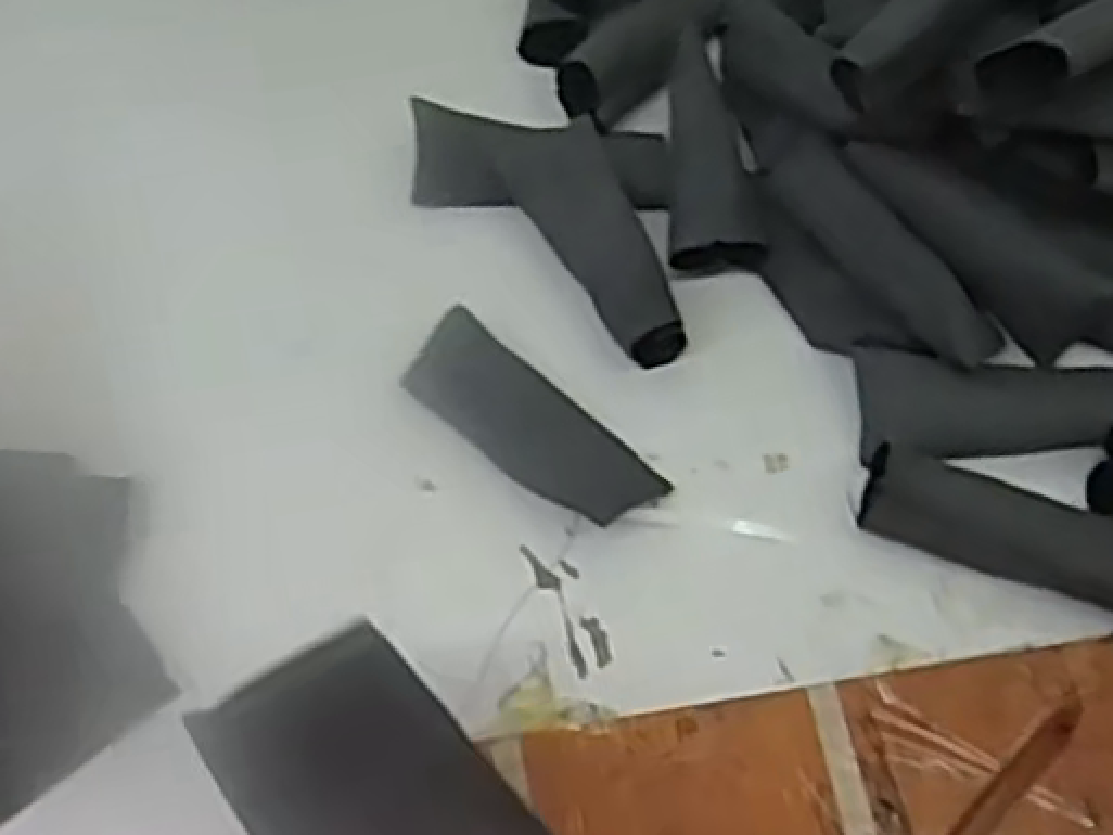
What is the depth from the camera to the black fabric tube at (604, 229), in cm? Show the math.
Edges: (540, 133), (651, 368)
Actual size across the line of sight ≈ 10.0 cm
Size in the image = √((651 − 540)² + (368 − 133)²) = 260 px
Focal length ≈ 1270 px
Depth = focal length × actual size / size in the image = 1270 × 10.0 / 260 = 48.8 cm
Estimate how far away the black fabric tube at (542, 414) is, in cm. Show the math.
Edges: (438, 321), (653, 504)
Actual size across the line of sight ≈ 10.2 cm
Size in the image = √((653 − 438)² + (504 − 321)²) = 282 px
Depth = focal length × actual size / size in the image = 1270 × 10.2 / 282 = 45.9 cm
